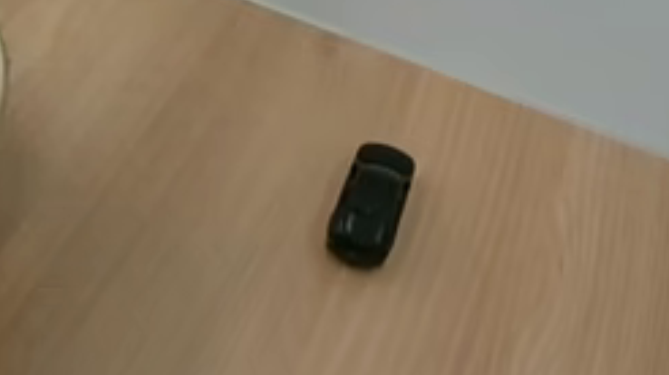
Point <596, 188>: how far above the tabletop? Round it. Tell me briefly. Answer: Relative to the tabletop, the height of point <596, 188> is 0 inches.
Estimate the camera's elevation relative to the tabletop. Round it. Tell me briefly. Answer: The camera is 13 inches above the tabletop.
